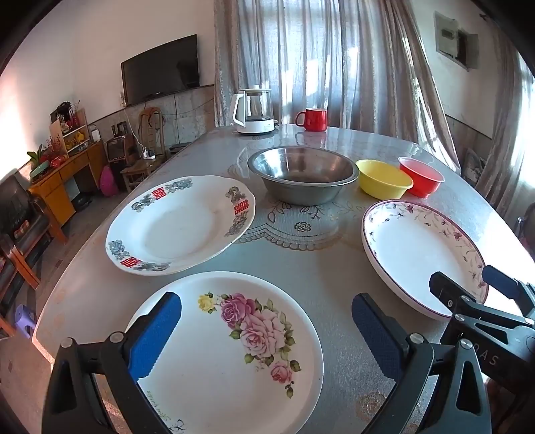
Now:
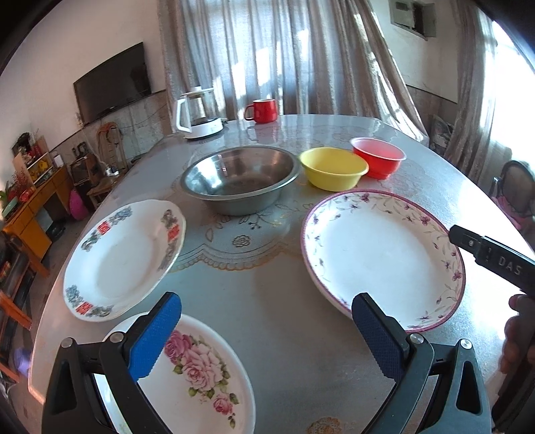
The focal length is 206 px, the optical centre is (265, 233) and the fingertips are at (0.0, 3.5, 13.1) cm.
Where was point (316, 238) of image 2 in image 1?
[370, 234]
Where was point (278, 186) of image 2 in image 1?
[340, 184]
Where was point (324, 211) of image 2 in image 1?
[377, 213]
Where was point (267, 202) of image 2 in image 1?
[326, 198]
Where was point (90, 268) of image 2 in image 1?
[139, 228]
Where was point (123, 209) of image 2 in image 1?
[182, 180]
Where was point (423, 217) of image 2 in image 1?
[456, 233]
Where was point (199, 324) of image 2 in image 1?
[273, 288]
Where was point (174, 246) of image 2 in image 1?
[244, 217]
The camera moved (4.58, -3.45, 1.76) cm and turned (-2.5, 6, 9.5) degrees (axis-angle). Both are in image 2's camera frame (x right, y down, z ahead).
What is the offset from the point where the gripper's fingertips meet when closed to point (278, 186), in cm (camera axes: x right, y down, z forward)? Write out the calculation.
Match in image 1: (340, 184)
Lens distortion: too large to triangulate
Estimated depth ≈ 22.5 cm
Right of the camera = (x − centre x) × depth / focal length = (278 − 265) × 22.5 / 206 = 1.4 cm
Down from the camera = (y − centre y) × depth / focal length = (186 − 233) × 22.5 / 206 = -5.1 cm
Offset = (right, down, depth) − fingertips = (1.4, -5.1, 22.5) − (0.0, 3.5, 13.1) = (1.4, -8.6, 9.4) cm
Would the fingertips close on that exact spot? no
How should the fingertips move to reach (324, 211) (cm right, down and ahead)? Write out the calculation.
Match in image 1: (377, 213)
Lens distortion: too large to triangulate
Estimated depth ≈ 24.1 cm
Right of the camera ≈ 7.2 cm
Down from the camera ≈ -2.6 cm
Offset = (right, down, depth) − fingertips = (7.2, -2.6, 24.1) − (0.0, 3.5, 13.1) = (7.2, -6.1, 11.0) cm
Would the fingertips close on that exact spot? no
